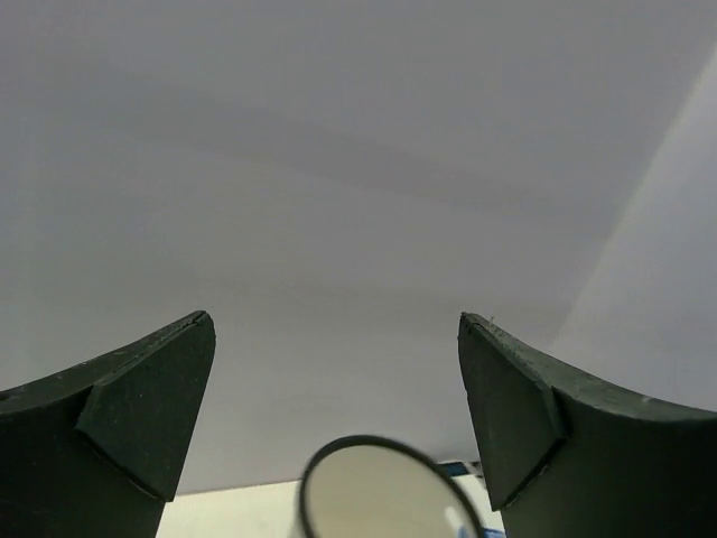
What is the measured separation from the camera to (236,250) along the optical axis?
50.6cm

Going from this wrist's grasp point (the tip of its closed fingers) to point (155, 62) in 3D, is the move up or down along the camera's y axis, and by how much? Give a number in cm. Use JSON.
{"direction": "up", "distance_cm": 20.7}

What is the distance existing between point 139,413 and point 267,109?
40.4 centimetres

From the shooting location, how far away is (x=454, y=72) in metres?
0.502

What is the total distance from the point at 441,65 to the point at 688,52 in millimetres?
400

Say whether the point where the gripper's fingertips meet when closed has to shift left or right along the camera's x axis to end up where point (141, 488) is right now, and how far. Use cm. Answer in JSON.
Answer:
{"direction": "left", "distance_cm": 4.2}

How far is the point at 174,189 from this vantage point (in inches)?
17.72

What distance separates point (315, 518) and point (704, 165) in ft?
2.331

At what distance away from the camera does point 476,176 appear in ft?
1.907

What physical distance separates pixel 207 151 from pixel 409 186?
0.799 ft

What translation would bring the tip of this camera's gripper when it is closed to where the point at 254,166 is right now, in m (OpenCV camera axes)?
(-0.096, -0.131, 0.321)

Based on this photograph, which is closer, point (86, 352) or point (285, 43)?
point (285, 43)

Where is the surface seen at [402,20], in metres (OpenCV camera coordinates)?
(0.055, -0.263, 0.455)

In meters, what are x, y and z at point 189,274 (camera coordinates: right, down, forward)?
(-0.181, 0.001, 0.497)

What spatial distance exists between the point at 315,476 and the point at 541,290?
19.65 inches

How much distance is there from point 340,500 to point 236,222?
1.070 ft

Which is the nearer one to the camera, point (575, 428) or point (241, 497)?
point (575, 428)

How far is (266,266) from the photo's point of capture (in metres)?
0.529

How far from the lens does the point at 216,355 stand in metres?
0.559

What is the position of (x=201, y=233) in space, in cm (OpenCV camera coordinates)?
(-16.3, -4.3, 48.2)

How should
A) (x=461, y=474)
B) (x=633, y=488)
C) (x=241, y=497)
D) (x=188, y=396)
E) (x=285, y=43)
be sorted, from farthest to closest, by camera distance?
1. (x=461, y=474)
2. (x=241, y=497)
3. (x=285, y=43)
4. (x=188, y=396)
5. (x=633, y=488)

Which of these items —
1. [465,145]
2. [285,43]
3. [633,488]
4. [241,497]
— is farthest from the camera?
[241,497]

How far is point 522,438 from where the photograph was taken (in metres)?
0.093

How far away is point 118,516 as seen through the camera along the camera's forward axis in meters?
0.089

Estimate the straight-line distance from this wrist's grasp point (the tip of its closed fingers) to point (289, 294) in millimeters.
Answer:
416

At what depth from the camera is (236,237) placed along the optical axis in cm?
49.9
